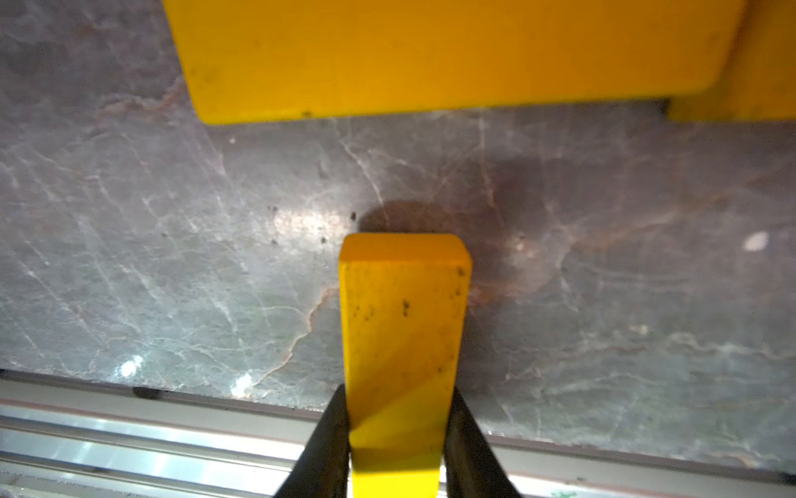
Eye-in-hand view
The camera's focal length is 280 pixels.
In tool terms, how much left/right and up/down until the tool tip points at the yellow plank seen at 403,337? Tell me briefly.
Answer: Correction is 0.1 inches to the right and 1.4 inches up.
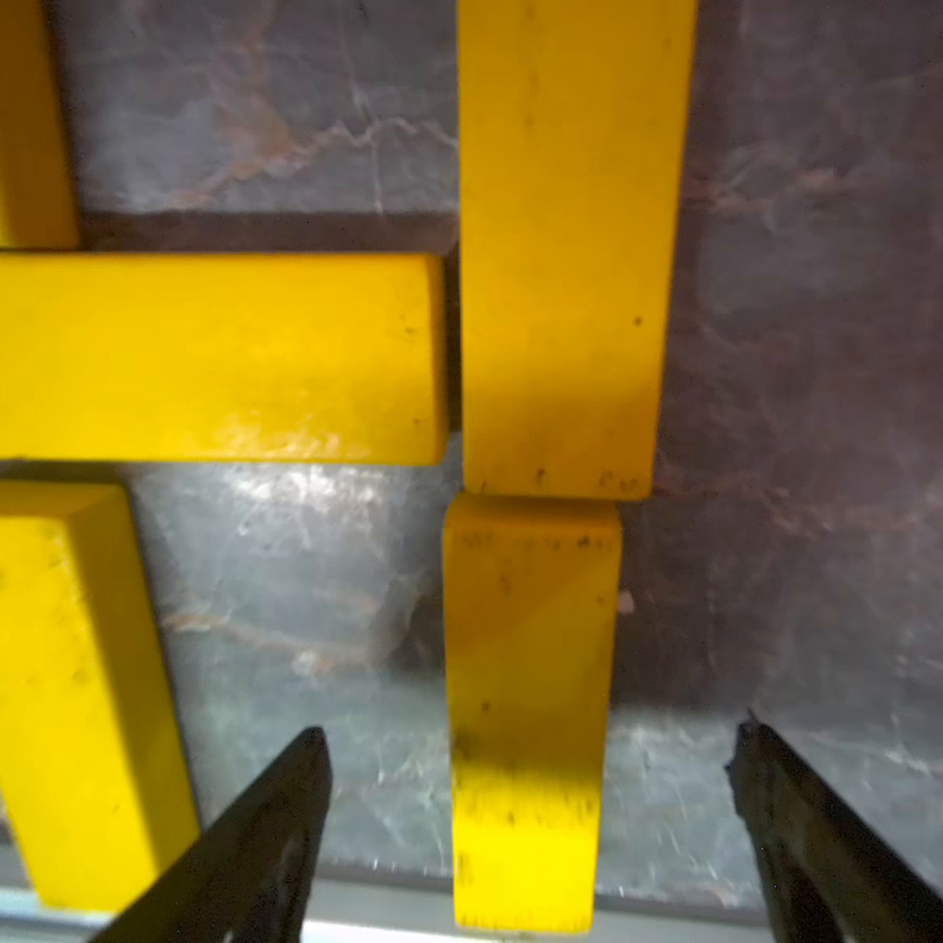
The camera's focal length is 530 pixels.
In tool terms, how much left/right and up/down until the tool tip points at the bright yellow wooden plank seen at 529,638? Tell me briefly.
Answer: Correction is 0.0 inches to the left and 0.8 inches up.
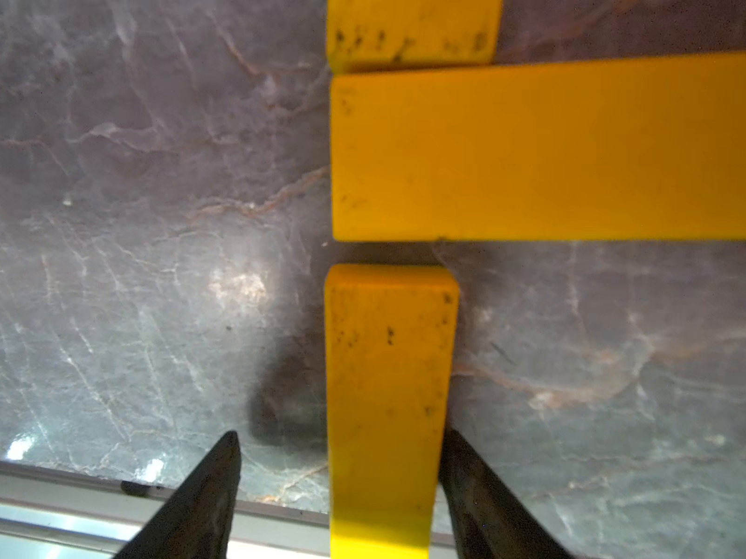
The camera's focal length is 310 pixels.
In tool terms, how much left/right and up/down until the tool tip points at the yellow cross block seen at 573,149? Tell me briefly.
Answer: Correction is 1.7 inches to the right and 3.2 inches up.
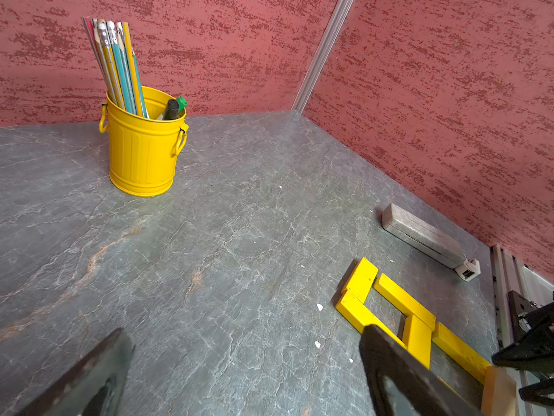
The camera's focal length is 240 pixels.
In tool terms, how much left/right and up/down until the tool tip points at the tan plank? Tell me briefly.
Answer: Correction is 12.6 inches to the right and 9.8 inches down.
